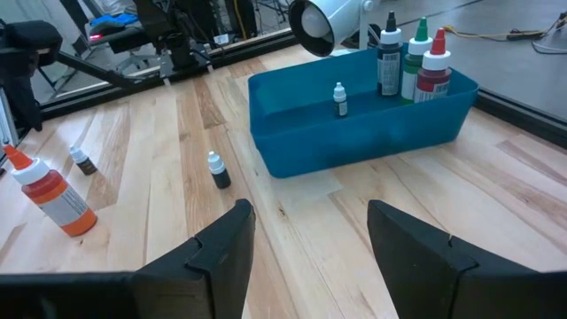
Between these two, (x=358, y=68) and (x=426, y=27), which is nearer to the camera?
(x=426, y=27)

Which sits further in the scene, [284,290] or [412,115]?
[412,115]

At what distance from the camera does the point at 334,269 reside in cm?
24.7

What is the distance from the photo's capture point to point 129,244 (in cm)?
31.1

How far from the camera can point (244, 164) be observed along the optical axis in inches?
15.18

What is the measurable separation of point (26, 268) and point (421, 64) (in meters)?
0.513

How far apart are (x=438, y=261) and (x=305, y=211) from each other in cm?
24.1

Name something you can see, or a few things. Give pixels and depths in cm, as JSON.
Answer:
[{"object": "blue tray", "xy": [354, 133], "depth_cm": 31.3}]

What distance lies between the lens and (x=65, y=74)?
362.8 cm

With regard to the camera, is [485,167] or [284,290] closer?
[284,290]

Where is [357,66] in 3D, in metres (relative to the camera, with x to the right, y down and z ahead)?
(0.113, -0.146, 0.443)

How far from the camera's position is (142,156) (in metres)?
0.451

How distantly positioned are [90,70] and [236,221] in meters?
0.727

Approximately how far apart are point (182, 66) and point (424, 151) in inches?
23.21

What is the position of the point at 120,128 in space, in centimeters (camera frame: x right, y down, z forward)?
(-31.4, -6.4, 54.9)

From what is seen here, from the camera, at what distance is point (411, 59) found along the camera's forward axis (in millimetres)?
362

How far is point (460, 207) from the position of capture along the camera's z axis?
272 millimetres

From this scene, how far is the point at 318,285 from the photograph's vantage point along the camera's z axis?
0.238 meters
